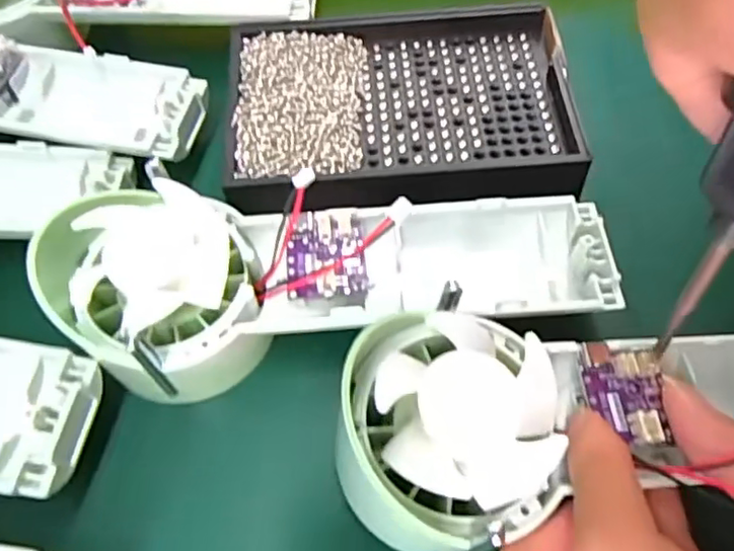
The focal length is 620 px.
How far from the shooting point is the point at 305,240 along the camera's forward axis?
0.679ft

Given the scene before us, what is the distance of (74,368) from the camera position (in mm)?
190

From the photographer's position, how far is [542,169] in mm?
229

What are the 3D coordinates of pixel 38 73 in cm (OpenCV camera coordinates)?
(-13.7, -8.4, 25.9)

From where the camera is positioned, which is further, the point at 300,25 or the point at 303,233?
the point at 300,25

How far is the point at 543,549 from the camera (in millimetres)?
156

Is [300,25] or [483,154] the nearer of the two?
[483,154]

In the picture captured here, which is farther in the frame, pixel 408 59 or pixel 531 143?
pixel 408 59

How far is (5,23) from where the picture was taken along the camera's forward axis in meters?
0.27

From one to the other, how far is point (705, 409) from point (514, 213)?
84 mm

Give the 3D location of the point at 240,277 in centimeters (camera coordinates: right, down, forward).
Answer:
(-4.1, 0.0, 20.4)

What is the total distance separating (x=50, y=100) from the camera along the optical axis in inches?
10.14

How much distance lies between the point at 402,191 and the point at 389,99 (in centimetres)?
5.2

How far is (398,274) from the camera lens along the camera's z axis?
0.21m

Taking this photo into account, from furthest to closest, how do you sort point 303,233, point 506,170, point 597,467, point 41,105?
1. point 41,105
2. point 506,170
3. point 303,233
4. point 597,467

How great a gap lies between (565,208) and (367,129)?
85mm

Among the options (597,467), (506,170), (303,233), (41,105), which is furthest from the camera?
(41,105)

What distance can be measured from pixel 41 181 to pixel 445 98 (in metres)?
0.17

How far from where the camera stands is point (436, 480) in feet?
0.47

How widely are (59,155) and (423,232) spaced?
14.7 cm

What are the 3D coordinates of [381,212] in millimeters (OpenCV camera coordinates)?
(5, -22, 211)

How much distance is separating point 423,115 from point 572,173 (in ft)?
0.21

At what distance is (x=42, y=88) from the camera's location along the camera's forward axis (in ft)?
0.85
